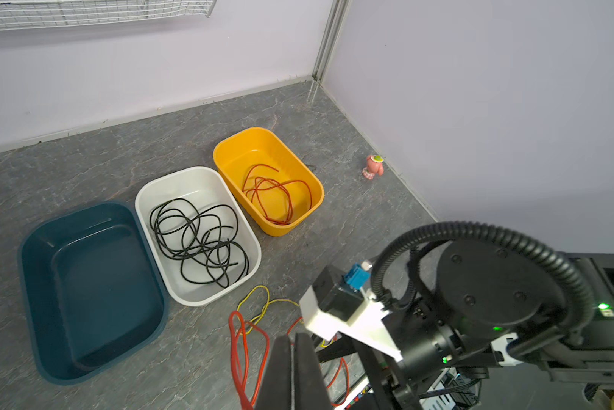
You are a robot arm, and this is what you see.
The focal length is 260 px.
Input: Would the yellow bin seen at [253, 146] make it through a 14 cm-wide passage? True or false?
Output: False
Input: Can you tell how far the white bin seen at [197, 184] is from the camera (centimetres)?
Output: Approximately 55.0 cm.
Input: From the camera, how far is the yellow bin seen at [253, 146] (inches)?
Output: Roughly 25.4 in.
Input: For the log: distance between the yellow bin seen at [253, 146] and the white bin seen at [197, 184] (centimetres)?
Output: Roughly 17.2 cm in a straight line.
